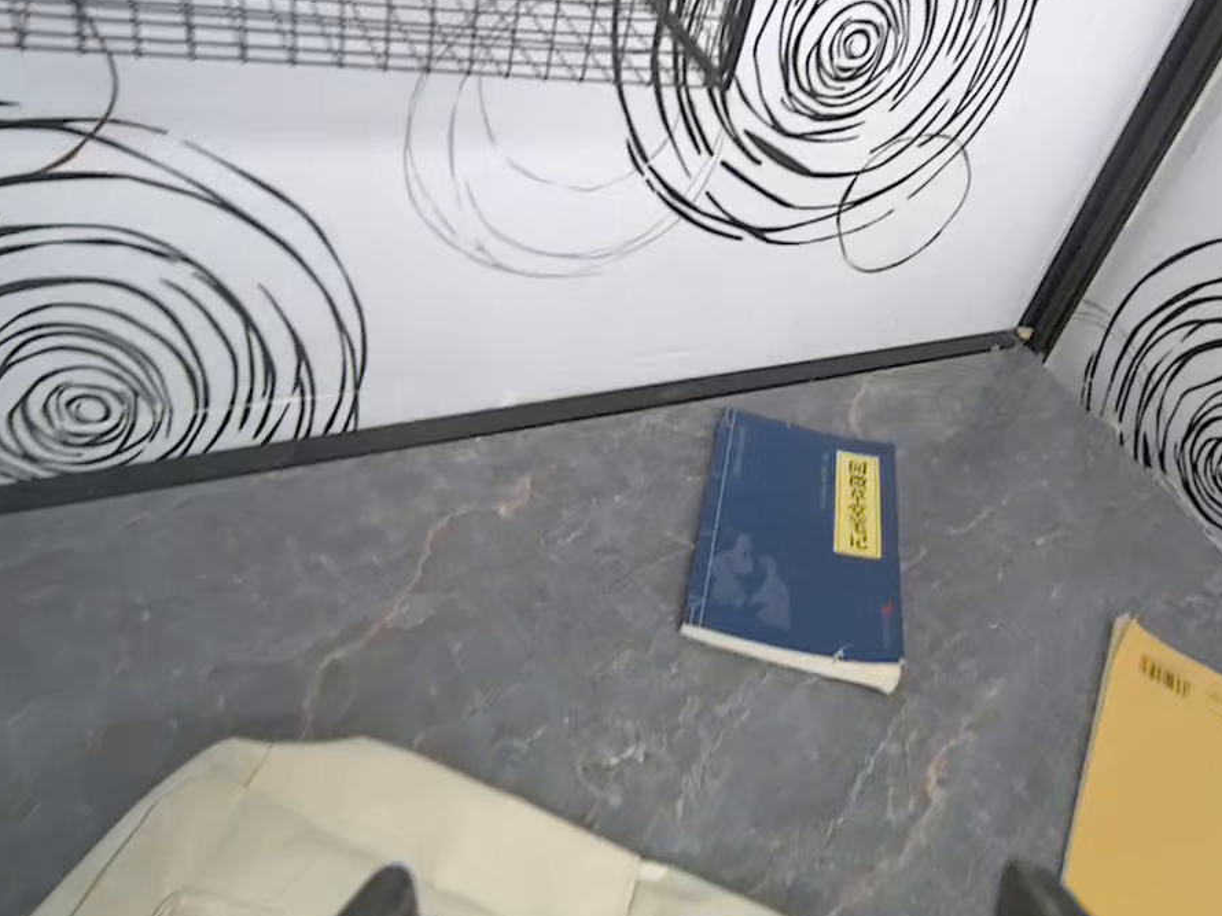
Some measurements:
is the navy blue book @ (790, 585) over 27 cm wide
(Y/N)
N.
